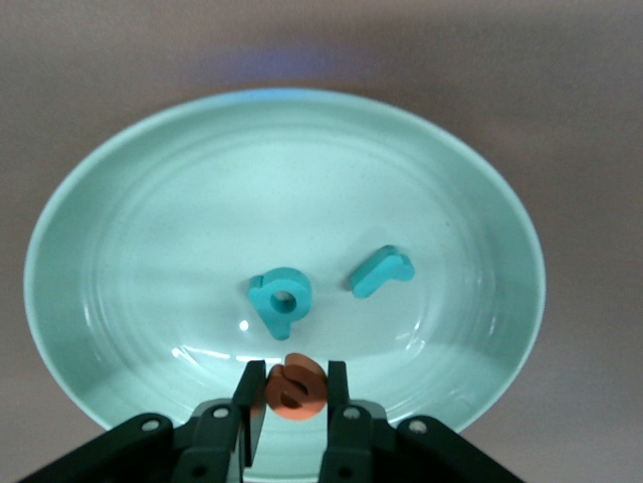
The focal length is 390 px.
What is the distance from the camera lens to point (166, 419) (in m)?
0.114

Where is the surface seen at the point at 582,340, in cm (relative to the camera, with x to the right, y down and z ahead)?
(13.3, 5.0, 19.8)

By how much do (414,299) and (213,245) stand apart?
9.0 cm

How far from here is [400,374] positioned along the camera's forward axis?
197 mm

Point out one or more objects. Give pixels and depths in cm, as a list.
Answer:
- green plate (121,231): 14.8 cm

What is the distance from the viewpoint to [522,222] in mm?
132

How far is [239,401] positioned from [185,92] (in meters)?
0.104

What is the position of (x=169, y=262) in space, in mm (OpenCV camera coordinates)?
(-64, 8, 159)

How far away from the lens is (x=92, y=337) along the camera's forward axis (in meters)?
0.163

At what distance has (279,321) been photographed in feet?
0.551

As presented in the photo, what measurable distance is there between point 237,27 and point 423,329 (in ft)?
0.474

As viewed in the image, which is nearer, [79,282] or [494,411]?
[79,282]

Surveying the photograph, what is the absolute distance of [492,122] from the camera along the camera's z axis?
140 mm

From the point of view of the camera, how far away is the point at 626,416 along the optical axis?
0.762 ft

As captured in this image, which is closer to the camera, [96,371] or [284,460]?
[96,371]

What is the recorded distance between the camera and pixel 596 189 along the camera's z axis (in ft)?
0.508

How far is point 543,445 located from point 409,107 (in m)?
0.234

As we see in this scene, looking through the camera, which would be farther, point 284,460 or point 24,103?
point 284,460
